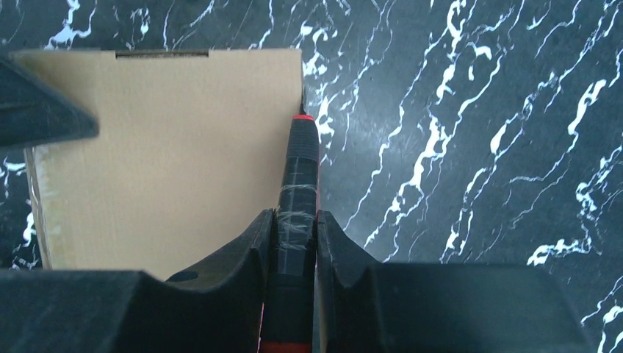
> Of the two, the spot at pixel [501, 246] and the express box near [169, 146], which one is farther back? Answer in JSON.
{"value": "spot at pixel [501, 246]"}
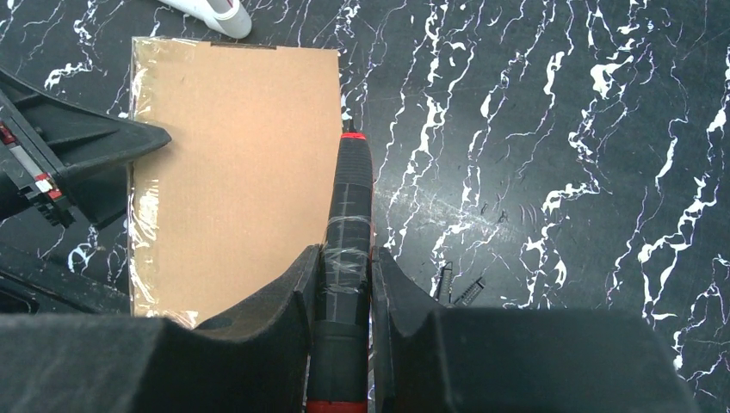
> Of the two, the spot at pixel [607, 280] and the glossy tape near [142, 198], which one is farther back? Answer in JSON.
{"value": "spot at pixel [607, 280]"}
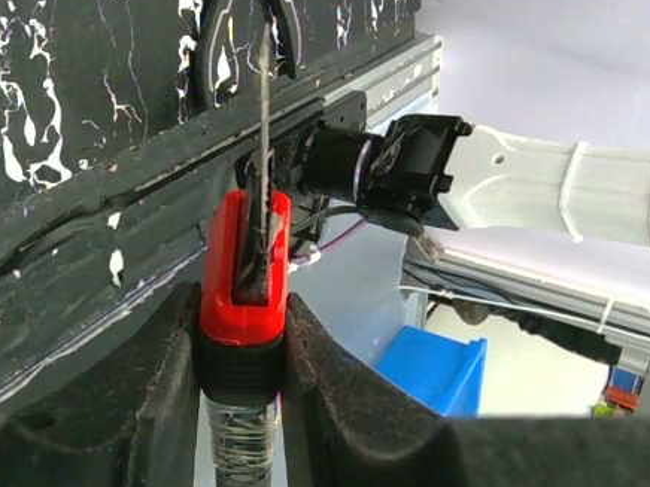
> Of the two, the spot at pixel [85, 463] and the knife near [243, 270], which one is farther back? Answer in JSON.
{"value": "knife near [243, 270]"}
